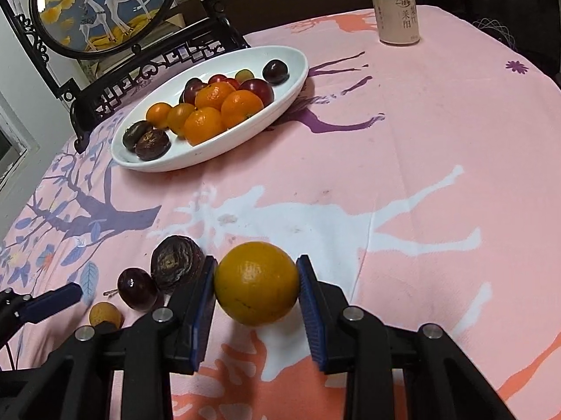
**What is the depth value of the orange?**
I'd estimate 9.8 centimetres.

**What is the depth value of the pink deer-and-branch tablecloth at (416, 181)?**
I'd estimate 15.9 centimetres.

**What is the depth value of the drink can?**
I'd estimate 27.0 centimetres.

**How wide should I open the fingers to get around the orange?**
Something like 3.6 centimetres.

